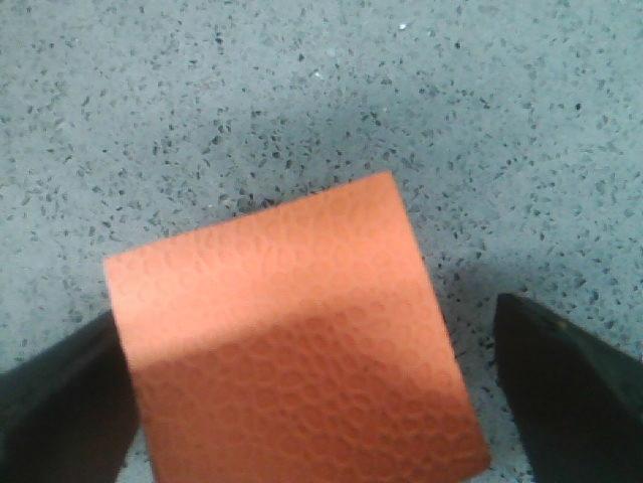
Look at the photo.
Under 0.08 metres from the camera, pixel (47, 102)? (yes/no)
No

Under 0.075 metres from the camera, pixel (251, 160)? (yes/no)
No

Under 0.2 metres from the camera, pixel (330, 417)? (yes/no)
Yes

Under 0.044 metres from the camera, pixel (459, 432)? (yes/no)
No

